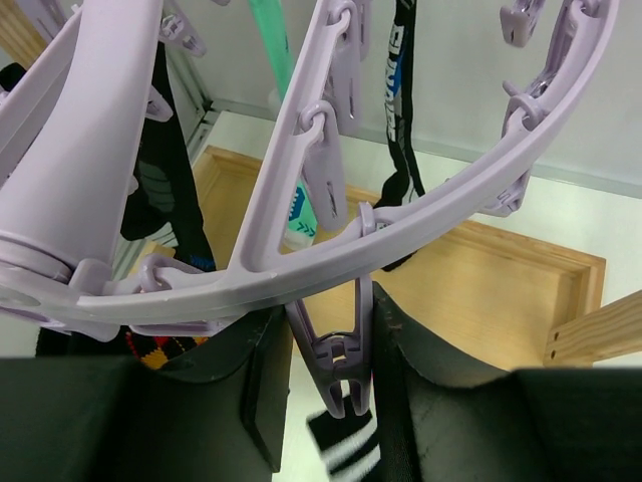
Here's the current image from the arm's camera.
**Could you estimate how far the dangling clip peg at column 341, row 356 is from the camera? I need it in centimeters. No need to be exact.**
12 centimetres

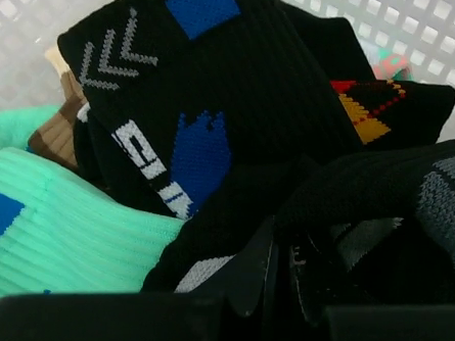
**Could you estimate how far the argyle sock at column 371, row 108 is from the camera? I need it in centimeters. No need to be exact.**
17 centimetres

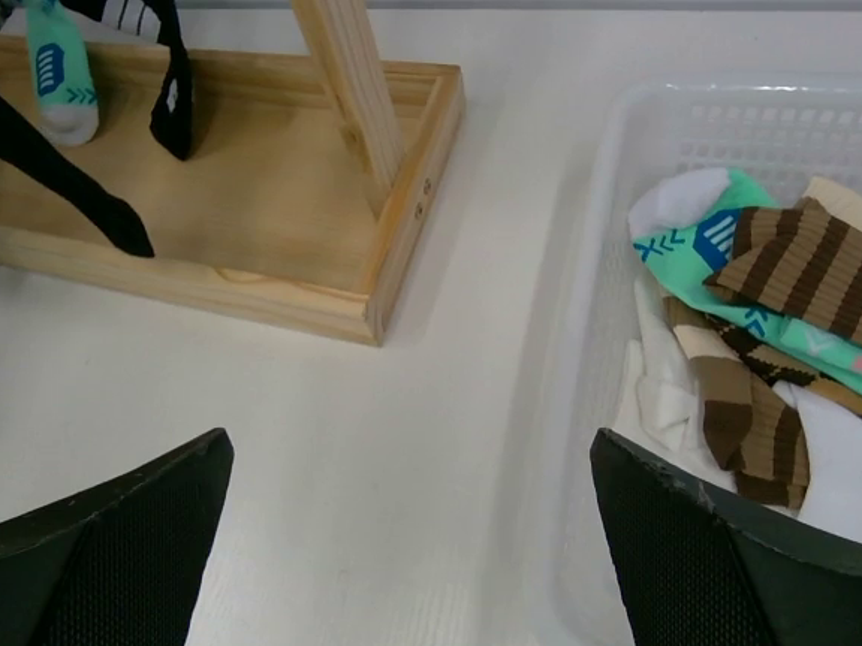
**Could you estimate how far the upright post at column 350, row 87 is from the camera? I need it in centimeters. No need to be exact.**
34 centimetres

